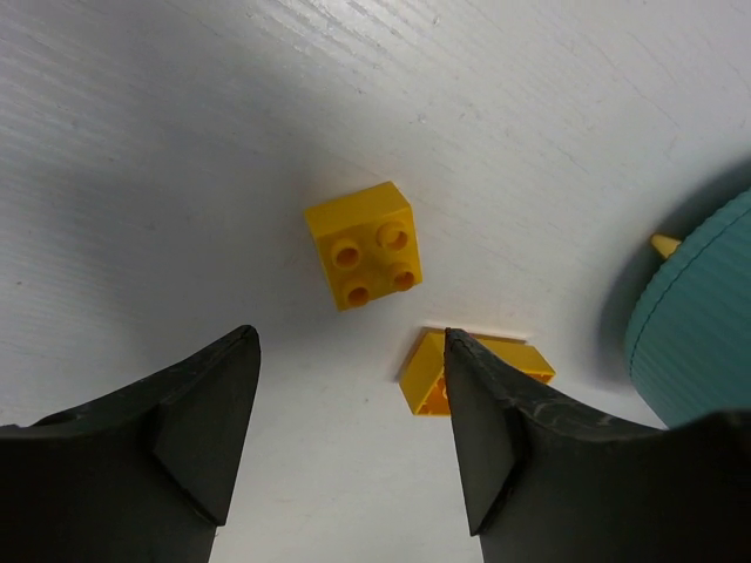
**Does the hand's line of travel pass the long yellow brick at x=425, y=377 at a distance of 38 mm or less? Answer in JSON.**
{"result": false}

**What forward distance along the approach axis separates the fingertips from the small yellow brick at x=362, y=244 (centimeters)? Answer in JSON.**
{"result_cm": 2.0}

